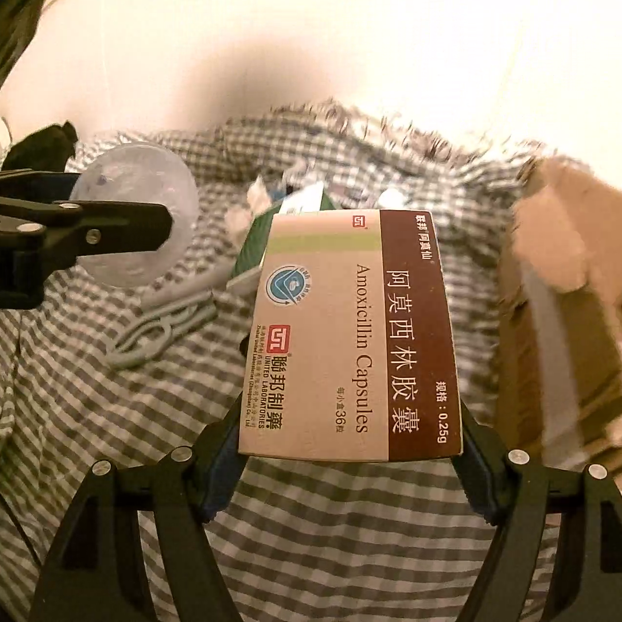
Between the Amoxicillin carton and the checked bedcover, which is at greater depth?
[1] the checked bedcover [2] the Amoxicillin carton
1
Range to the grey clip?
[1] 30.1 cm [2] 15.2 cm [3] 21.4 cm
3
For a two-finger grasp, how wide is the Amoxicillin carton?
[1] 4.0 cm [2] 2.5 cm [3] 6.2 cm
3
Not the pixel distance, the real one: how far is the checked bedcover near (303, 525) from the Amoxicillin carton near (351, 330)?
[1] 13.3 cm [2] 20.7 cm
1
